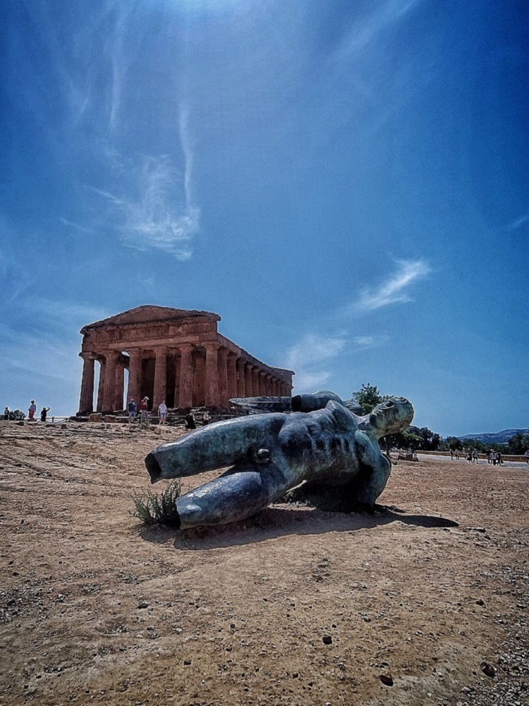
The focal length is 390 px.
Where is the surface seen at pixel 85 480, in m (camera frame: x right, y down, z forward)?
(-3.26, 2.32, 7.04)

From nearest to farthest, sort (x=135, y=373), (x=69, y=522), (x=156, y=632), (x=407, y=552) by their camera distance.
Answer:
(x=156, y=632) → (x=407, y=552) → (x=69, y=522) → (x=135, y=373)

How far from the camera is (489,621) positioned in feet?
8.34

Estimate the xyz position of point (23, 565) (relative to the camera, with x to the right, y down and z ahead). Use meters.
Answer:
(-2.04, 1.80, 3.28)

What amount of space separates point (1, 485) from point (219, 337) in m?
26.3

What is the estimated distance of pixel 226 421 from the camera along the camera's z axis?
17.9 feet

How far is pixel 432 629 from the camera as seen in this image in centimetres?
242

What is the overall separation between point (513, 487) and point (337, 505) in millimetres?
7772

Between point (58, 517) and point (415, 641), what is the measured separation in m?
4.28

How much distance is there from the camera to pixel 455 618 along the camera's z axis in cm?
256

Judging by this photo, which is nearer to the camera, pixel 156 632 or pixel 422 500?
pixel 156 632

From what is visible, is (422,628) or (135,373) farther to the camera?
(135,373)

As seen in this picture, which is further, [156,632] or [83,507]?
[83,507]

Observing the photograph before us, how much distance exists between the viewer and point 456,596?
114 inches

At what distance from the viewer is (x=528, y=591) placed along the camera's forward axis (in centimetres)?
304

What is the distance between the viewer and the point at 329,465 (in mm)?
5781

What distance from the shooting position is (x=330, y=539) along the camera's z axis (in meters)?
4.43

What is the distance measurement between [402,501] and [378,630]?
5.96 meters

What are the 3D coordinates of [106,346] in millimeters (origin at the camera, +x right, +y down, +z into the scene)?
(-13728, -584, 33656)

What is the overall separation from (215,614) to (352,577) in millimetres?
1241

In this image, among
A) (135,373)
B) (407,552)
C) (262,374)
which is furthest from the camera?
(262,374)

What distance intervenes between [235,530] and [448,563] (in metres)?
2.35

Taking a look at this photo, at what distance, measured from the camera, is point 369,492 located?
607 centimetres
